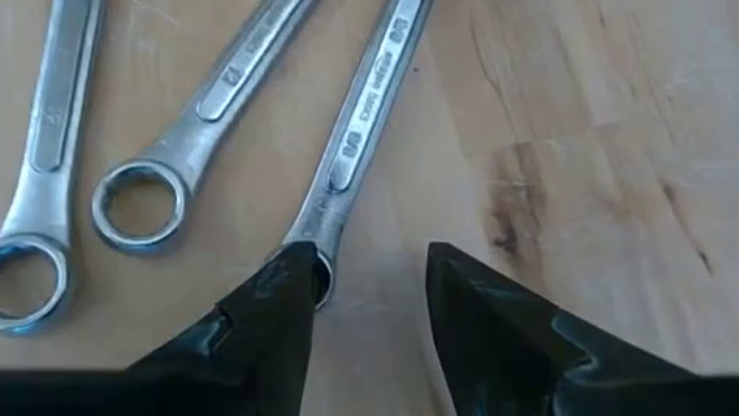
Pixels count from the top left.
Q1. Can you tell if the point at (696, 135) is closer to the camera than the point at (256, 182)? Write 1 for yes and 0 for no.
A1. 0

Q2. What is the depth value of the point at (162, 305) in centimetres?
A2. 8.3 centimeters.

Q3. Check whether the point at (443, 87) lies at a greater depth than the point at (241, 343). Write 1 for yes and 0 for no.
A3. 1

Q4. Distance of the point at (492, 289) from the lens in centimetres?
A4. 8.2 centimeters.

Q5. The point at (201, 22) and the point at (696, 135): distance in centimetres?
A5. 10.4 centimeters.

Q6. Say the depth of the point at (201, 22). Measure in centimetres.
A6. 8.9 centimeters.

